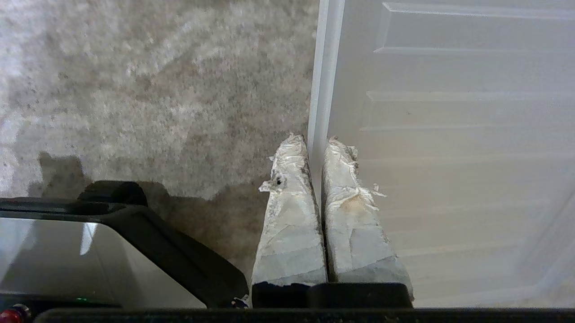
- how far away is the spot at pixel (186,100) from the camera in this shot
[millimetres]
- 552 millimetres
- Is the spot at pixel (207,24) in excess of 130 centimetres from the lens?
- nope
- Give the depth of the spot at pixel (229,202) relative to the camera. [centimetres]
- 56.9 centimetres
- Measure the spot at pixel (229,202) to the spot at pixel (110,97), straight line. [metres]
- 0.309 metres
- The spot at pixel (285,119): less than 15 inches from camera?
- nope
